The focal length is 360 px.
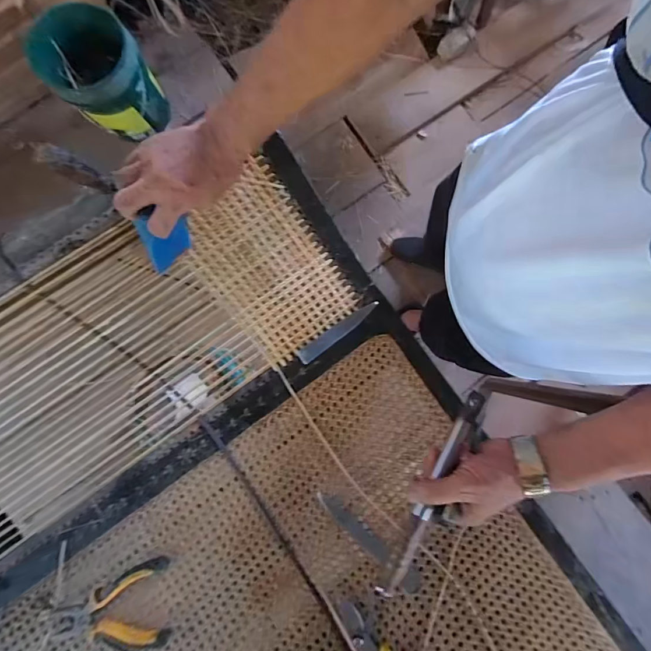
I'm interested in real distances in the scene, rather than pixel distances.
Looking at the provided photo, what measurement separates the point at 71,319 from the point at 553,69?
1.76m

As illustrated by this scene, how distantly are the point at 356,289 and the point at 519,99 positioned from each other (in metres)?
1.33

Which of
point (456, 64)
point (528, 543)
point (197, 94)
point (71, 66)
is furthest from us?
point (197, 94)

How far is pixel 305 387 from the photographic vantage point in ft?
1.86

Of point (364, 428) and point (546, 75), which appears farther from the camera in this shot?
point (546, 75)

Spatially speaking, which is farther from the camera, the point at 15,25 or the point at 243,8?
the point at 243,8

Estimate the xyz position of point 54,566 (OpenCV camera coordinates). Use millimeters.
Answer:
(-372, 331, 587)

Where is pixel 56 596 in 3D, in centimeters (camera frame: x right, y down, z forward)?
(-36.1, 36.5, 57.7)

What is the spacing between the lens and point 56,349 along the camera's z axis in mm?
520

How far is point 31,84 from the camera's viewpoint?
4.431 ft

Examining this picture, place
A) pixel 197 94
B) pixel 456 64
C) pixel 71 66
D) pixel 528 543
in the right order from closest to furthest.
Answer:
1. pixel 528 543
2. pixel 71 66
3. pixel 456 64
4. pixel 197 94

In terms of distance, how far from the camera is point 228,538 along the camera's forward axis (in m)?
0.56

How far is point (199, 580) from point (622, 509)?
0.69 meters

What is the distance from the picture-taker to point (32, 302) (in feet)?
1.61

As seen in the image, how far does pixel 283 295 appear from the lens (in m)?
0.55

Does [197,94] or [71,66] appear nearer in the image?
[71,66]

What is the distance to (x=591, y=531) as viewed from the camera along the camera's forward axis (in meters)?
0.61

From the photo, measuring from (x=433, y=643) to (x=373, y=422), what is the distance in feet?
0.97

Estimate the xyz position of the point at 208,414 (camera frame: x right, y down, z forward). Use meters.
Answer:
(-0.167, 0.128, 0.578)

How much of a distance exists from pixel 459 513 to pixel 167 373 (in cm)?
42.5

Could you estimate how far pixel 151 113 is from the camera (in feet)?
4.14

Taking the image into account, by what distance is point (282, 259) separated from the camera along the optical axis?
53.7 cm

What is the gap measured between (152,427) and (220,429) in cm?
9.5
